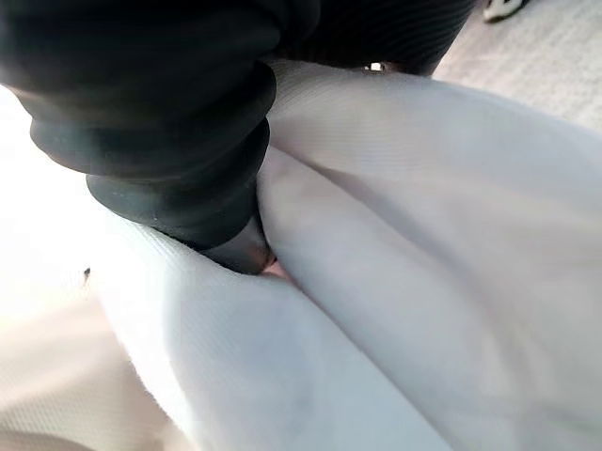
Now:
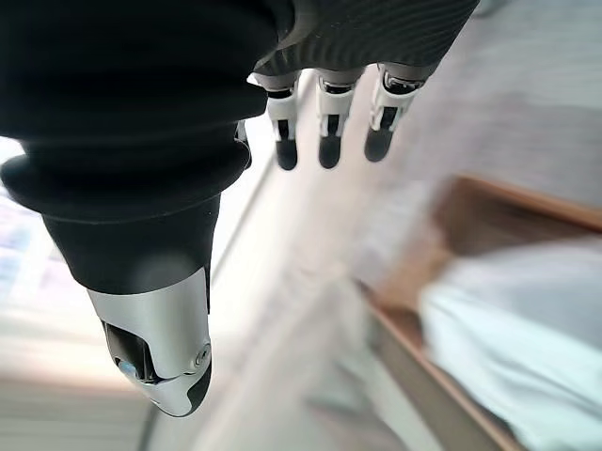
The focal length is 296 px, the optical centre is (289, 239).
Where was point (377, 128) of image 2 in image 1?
moved
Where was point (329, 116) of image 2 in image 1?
moved
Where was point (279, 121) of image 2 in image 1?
moved
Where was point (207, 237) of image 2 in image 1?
on the gripper
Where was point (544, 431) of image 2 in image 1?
out of view
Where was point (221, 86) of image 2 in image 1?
on the gripper
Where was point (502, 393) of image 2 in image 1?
out of view
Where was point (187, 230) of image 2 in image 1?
on the gripper
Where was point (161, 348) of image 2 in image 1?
moved
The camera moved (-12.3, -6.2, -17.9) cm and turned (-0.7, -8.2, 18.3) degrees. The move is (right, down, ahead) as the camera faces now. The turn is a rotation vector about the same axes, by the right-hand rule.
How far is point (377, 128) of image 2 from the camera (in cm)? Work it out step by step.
Same point in image 1: it moved, so can't triangulate
Estimated depth ~ 16.1 cm
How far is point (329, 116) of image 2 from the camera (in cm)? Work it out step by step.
Same point in image 1: it moved, so can't triangulate
Estimated depth ~ 15.3 cm
